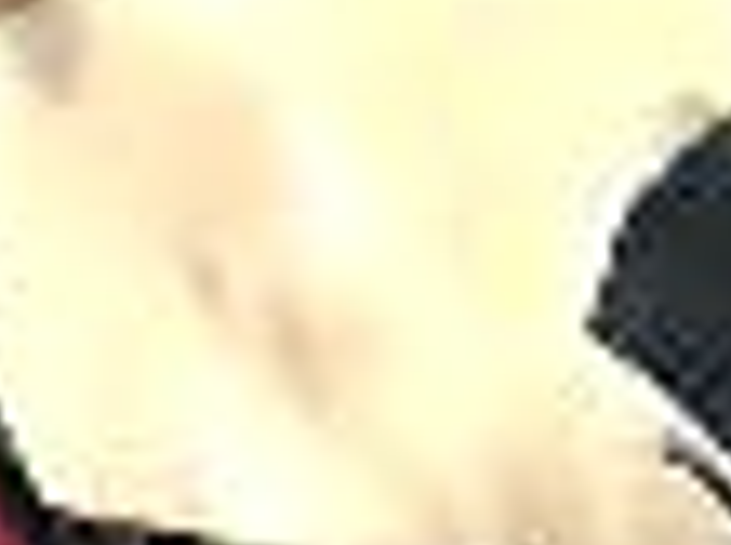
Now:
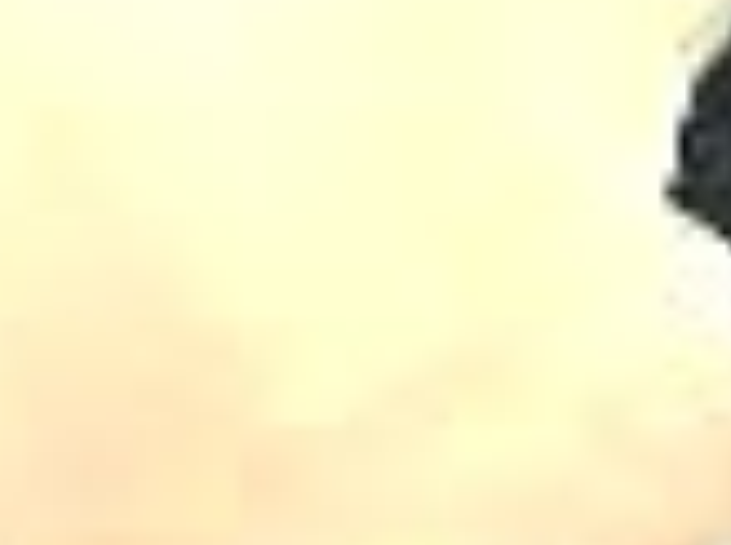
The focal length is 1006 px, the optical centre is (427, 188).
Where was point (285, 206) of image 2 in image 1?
out of view
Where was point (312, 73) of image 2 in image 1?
out of view
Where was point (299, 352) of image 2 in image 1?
out of view
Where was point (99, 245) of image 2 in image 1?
out of view
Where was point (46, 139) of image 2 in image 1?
out of view
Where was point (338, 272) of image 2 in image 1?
out of view
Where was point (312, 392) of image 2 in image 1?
out of view
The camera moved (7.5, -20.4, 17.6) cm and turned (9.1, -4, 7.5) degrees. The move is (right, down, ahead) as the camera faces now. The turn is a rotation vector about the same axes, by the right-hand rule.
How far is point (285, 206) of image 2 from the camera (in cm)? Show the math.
Same point in image 1: out of view, so can't triangulate
Estimated depth ≈ 13.5 cm
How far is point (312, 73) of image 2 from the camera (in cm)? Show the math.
Same point in image 1: out of view, so can't triangulate
Estimated depth ≈ 12.4 cm
